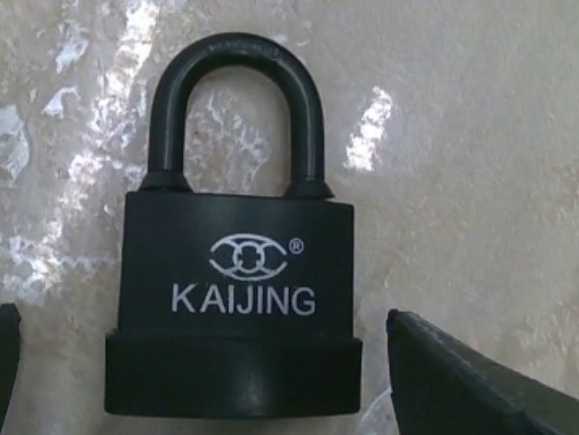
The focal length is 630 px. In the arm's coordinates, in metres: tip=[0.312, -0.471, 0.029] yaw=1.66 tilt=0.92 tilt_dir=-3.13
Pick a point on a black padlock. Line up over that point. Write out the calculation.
Black padlock: at (234, 312)
Where the gripper would land: (200, 325)
Gap right in the image ≈ 0.006 m
Gap up in the image ≈ 0.004 m
Image right, in the arm's axes = (cos(yaw), sin(yaw)) = (cos(1.66), sin(1.66)) = (-0.089, 0.996)
Image up, in the arm's axes = (-sin(yaw), cos(yaw)) = (-0.996, -0.089)
Move = gap right · image right + gap up · image up = 0.006 · (-0.089, 0.996) + 0.004 · (-0.996, -0.089) = (-0.005, 0.006) m
Goal = tip + move = (0.312, -0.471) + (-0.005, 0.006) = (0.307, -0.465) m
Distance to move = √((-0.005)² + 0.006²) = 0.008 m
Lined up already (within 0.02 m)? 0.008 < 0.02, so yes
